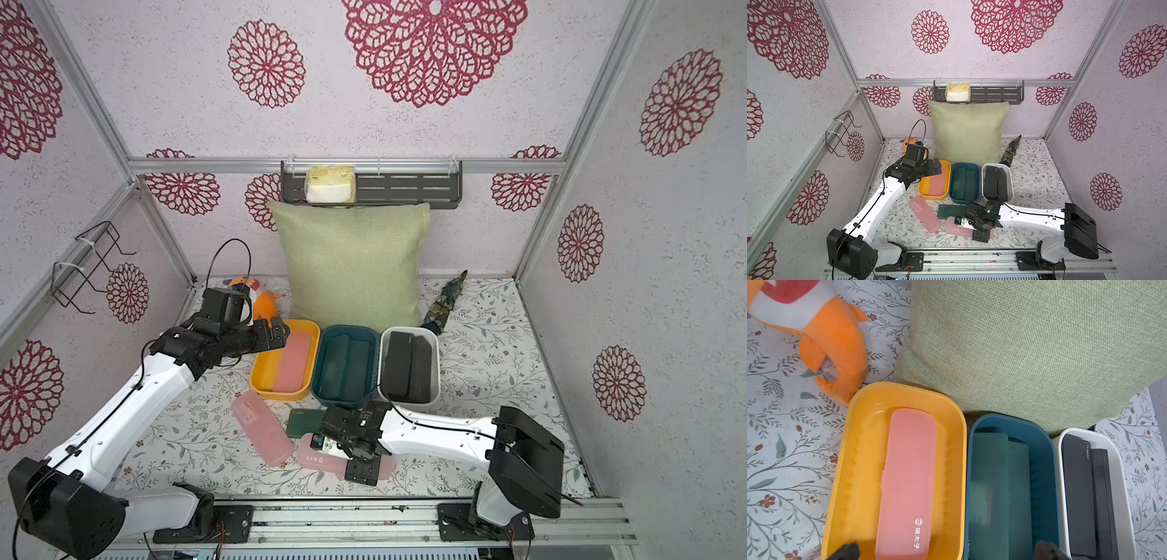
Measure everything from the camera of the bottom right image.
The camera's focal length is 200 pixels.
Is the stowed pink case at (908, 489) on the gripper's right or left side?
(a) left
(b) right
(a)

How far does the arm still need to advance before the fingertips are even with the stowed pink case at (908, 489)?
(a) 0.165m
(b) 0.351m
(a)

